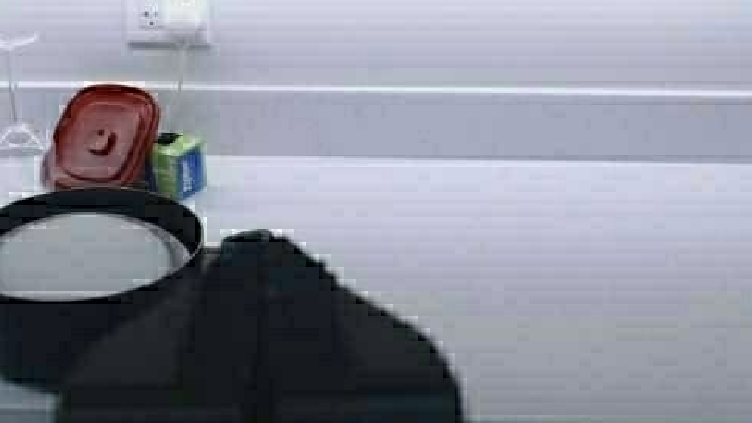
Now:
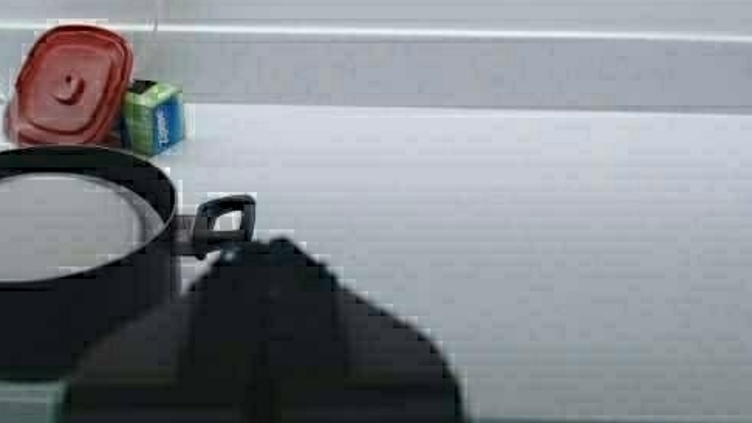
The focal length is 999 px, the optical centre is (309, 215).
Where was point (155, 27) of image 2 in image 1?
[179, 86]
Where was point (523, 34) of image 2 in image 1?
[519, 91]
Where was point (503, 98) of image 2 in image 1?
[502, 149]
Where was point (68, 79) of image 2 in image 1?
[101, 133]
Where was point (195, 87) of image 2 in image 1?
[217, 139]
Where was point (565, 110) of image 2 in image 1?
[559, 160]
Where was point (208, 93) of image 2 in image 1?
[228, 145]
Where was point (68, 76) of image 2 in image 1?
[101, 130]
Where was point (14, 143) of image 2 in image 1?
[52, 190]
